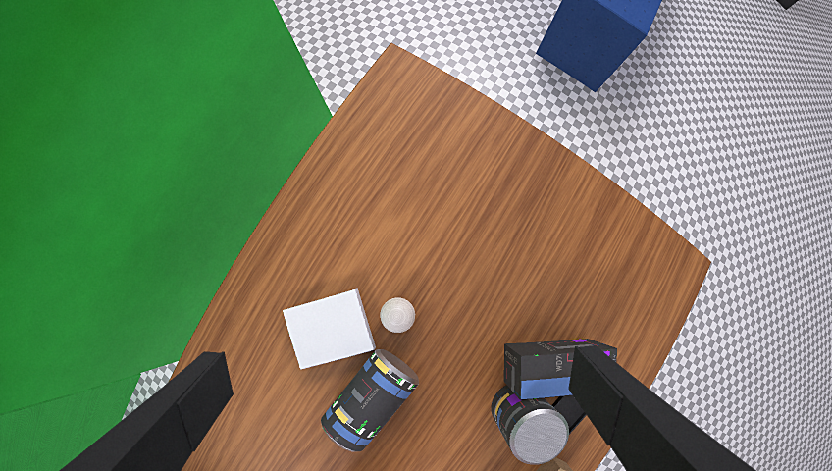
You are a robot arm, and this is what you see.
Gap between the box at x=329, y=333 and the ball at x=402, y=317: 1.9 centimeters
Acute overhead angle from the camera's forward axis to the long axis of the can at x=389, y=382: 41 degrees
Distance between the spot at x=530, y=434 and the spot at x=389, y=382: 16.5 centimeters
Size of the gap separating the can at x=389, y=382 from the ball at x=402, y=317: 2.5 centimeters
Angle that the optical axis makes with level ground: 84 degrees
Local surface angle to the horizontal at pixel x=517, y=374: 88 degrees
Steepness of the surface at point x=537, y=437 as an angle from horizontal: 0 degrees
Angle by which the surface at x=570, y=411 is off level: 0 degrees
